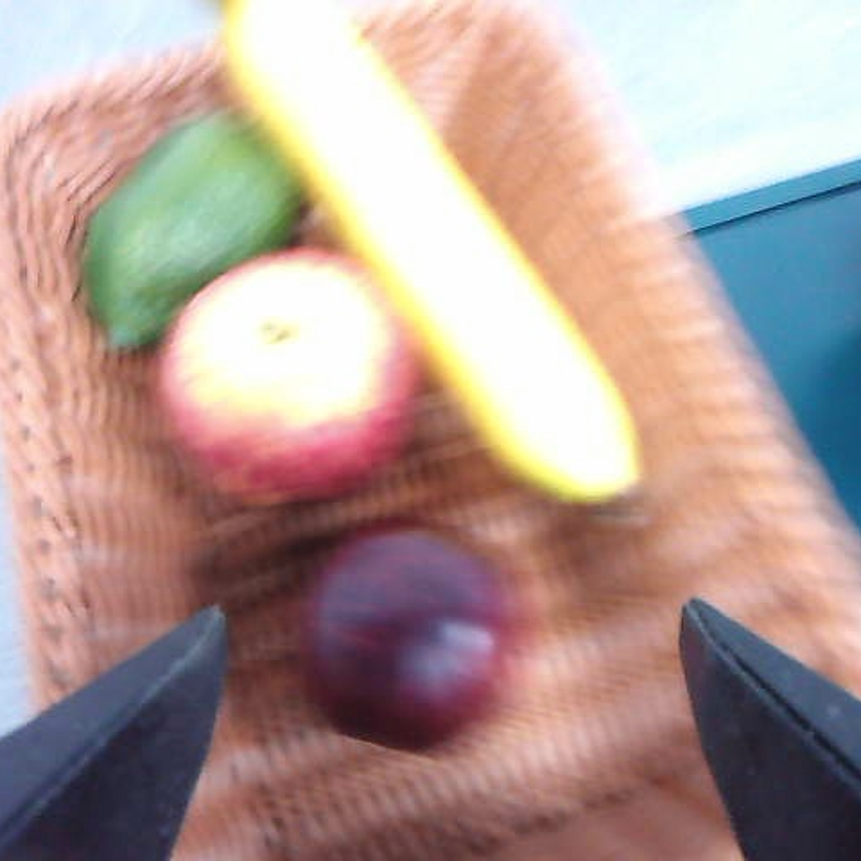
1. the fingertips are the origin. camera axes are x right, y up, z backward. where is the banana, in inches?
(-0.4, 3.1, -4.8)
2. Could you estimate how far the plum is from the gripper's fingertips in each direction? Please give signed x, y, z in inches, where the axes are x right, y up, z backward.
(-0.5, -0.7, -2.6)
